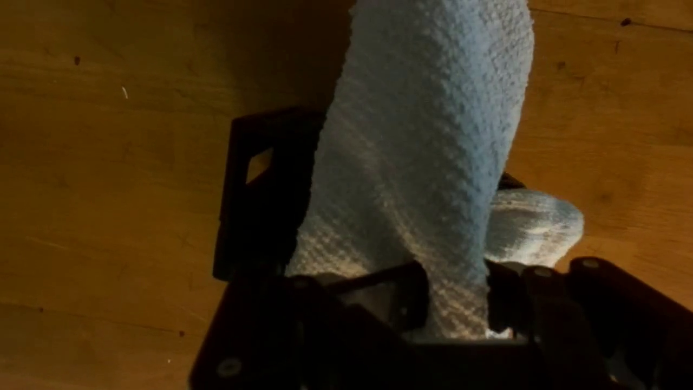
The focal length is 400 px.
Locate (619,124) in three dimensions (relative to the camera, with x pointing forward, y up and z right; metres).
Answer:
(0.290, 0.053, 0.198)

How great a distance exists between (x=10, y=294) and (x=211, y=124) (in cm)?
26.1

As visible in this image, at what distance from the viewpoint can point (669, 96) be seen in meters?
0.282

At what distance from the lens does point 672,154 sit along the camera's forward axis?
29.3 centimetres

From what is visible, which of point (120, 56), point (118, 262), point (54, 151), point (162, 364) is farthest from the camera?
point (162, 364)

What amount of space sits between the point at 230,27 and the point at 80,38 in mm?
117

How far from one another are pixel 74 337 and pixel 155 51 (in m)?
0.280

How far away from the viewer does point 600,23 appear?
272 mm

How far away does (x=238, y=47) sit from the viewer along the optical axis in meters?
0.294

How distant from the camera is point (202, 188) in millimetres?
327

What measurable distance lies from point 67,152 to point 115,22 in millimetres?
114

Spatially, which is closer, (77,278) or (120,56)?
(120,56)

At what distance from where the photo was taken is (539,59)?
0.281 meters

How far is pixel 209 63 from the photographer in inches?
11.76

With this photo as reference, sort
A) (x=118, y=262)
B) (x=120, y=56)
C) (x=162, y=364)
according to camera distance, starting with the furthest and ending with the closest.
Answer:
(x=162, y=364)
(x=118, y=262)
(x=120, y=56)

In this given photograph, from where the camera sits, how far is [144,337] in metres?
0.371

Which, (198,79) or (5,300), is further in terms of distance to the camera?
(5,300)

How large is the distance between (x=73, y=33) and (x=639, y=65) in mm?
413

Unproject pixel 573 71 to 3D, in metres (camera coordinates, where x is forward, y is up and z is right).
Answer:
(0.282, 0.089, 0.160)

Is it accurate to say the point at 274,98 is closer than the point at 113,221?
Yes

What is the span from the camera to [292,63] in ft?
0.965

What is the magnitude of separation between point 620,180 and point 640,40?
0.099 m

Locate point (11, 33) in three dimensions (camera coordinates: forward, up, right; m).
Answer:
(0.304, 0.125, -0.257)
